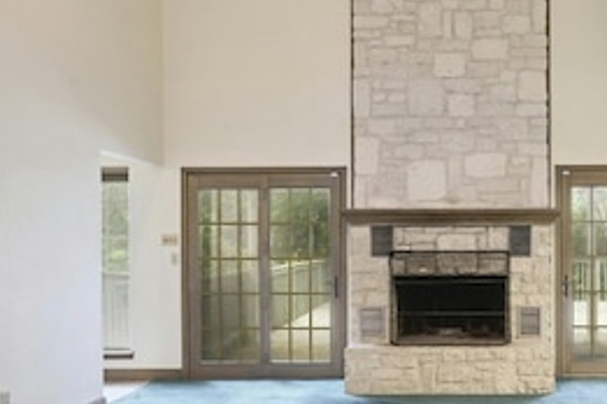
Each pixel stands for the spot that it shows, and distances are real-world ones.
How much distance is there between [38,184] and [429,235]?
10.7 ft

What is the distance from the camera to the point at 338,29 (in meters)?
6.88

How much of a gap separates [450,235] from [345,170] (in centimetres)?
128

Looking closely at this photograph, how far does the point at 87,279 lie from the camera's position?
5.68 metres

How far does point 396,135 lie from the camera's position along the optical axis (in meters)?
6.60

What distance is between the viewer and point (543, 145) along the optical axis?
6.30 meters

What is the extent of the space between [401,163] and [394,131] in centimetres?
33

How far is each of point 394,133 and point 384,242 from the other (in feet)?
3.63

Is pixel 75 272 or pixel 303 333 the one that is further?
pixel 303 333

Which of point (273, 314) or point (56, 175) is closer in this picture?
point (56, 175)

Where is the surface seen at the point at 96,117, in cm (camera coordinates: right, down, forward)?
(-161, -67, 599)

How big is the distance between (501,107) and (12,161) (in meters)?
4.15

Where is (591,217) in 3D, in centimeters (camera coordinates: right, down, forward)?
(297, 14, 635)

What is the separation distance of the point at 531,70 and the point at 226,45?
3.09 metres

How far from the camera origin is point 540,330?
596 cm

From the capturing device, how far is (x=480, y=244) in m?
6.19

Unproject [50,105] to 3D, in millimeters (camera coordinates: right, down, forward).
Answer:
(-1753, -678, 5379)

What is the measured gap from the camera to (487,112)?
21.0ft

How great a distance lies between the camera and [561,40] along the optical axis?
638cm

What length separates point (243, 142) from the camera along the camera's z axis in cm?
709

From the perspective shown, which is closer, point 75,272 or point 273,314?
point 75,272
